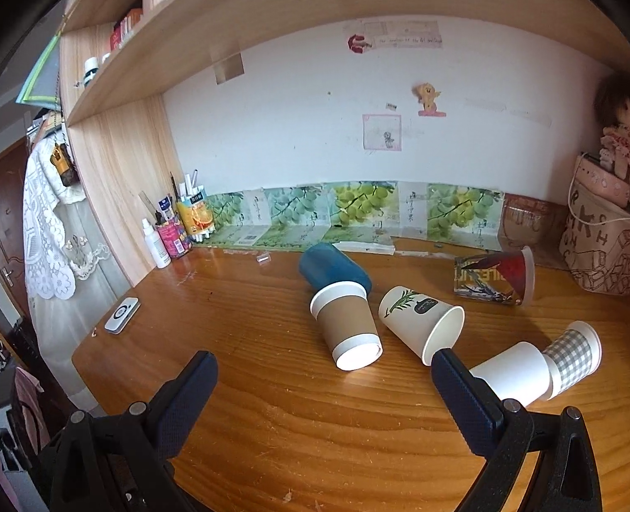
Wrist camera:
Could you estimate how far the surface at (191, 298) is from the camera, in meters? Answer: It's 0.440 meters away.
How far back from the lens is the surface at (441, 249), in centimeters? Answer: Approximately 42.9 centimeters.
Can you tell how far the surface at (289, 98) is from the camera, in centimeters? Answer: Approximately 44.3 centimeters.
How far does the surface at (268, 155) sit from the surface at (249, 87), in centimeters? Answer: That's roughly 16.6 centimeters.
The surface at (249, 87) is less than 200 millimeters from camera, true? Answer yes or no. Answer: No
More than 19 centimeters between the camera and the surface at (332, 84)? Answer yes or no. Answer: Yes
